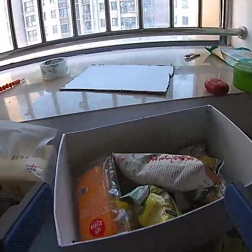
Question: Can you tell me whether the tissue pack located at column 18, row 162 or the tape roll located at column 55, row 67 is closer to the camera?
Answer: The tissue pack is closer to the camera.

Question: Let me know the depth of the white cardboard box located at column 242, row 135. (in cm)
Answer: 30.3 cm from the camera.

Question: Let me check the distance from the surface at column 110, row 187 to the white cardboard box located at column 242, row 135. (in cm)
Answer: Around 22.5 cm.

